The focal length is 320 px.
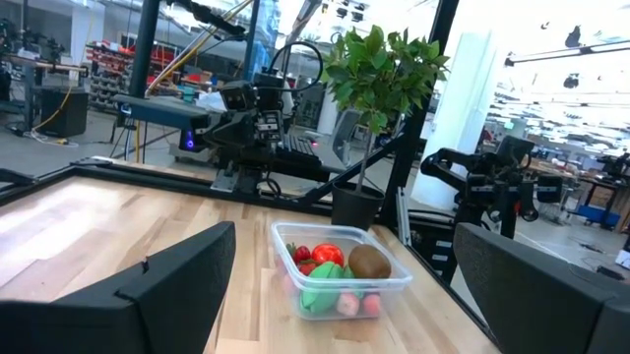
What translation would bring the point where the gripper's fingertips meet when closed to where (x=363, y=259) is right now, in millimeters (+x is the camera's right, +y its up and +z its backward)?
(57, -96, -355)

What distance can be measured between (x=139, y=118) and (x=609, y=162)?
4.80 m

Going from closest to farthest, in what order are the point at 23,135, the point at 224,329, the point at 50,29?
the point at 224,329, the point at 23,135, the point at 50,29

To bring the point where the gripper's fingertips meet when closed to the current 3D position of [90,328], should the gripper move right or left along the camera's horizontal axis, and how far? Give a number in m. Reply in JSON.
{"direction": "left", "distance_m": 0.044}

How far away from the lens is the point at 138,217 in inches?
22.01

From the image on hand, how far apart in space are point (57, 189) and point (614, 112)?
4966 millimetres

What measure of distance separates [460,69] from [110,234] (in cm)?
386.5

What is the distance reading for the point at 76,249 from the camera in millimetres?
427

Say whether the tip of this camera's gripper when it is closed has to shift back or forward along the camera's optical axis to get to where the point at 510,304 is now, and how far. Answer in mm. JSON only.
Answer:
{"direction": "back", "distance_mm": 29}

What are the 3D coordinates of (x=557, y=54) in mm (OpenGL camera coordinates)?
(2913, 1529, -3828)

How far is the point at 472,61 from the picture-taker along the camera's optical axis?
11.543 feet

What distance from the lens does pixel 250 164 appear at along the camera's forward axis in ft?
2.48

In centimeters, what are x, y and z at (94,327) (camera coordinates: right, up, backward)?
(-3.4, -2.2, -4.8)

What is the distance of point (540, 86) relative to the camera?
3974 mm

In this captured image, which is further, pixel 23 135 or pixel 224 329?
pixel 23 135

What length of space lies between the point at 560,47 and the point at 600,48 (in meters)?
0.38

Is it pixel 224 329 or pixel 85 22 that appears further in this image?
pixel 85 22

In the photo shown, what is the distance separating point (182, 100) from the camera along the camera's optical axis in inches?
47.38

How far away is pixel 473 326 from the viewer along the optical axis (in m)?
0.46

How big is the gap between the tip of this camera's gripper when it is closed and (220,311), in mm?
323

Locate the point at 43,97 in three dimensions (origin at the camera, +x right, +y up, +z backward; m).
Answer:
(-2.788, 0.841, -3.209)

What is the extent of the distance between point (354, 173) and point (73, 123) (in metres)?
3.80

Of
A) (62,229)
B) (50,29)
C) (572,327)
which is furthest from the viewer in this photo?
(50,29)

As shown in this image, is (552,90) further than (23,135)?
Yes

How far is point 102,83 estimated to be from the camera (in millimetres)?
3957

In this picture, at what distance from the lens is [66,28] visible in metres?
3.71
